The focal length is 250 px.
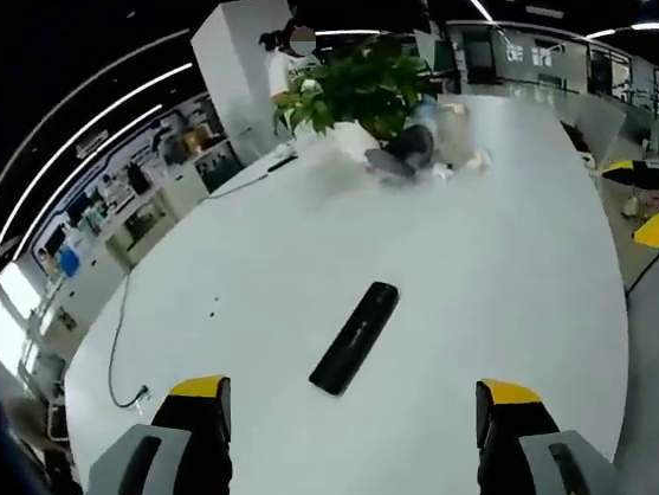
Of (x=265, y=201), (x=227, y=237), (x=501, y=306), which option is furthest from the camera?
(x=265, y=201)

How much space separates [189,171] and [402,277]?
2.446 meters

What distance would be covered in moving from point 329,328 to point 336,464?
16.6 cm

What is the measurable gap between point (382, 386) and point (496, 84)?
20.040ft

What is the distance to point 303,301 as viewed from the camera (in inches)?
13.66

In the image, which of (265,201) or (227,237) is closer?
(227,237)

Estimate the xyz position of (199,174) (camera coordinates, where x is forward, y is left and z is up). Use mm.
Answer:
(2209, 1329, 733)

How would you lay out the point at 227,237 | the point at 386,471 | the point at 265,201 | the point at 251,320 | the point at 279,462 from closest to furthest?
the point at 386,471 → the point at 279,462 → the point at 251,320 → the point at 227,237 → the point at 265,201

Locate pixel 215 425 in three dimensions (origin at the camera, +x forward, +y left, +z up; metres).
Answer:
(0.064, 0.042, -0.060)

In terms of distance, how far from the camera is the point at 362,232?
41.5 cm

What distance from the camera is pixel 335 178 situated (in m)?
0.606

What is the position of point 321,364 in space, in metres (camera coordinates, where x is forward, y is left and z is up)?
(0.255, 0.012, -0.128)

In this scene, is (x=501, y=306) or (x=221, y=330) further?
(x=221, y=330)

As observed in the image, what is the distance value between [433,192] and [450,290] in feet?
0.754

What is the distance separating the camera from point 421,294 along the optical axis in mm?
290

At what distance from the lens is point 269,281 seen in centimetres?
40.3

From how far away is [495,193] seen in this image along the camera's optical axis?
381 mm

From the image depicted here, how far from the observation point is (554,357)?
0.163m

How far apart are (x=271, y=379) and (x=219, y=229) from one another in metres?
0.466

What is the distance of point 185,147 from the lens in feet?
7.901

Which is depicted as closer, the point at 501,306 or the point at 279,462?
the point at 279,462

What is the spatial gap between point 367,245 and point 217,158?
276.6 centimetres

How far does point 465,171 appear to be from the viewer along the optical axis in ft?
1.520
